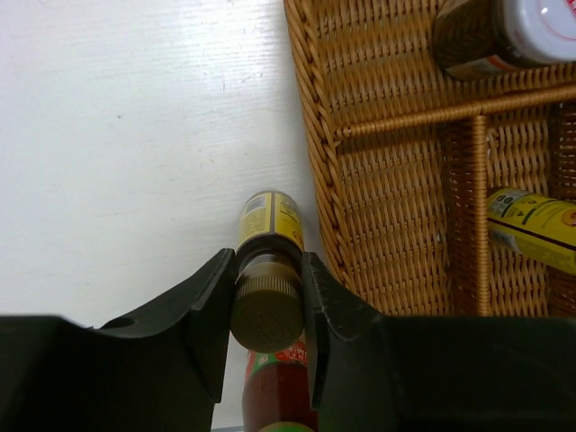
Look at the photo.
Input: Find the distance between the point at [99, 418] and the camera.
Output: Approximately 4.6 cm
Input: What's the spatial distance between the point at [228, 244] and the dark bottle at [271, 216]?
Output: Approximately 11.1 cm
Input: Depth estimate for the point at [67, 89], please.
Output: Approximately 25.8 cm
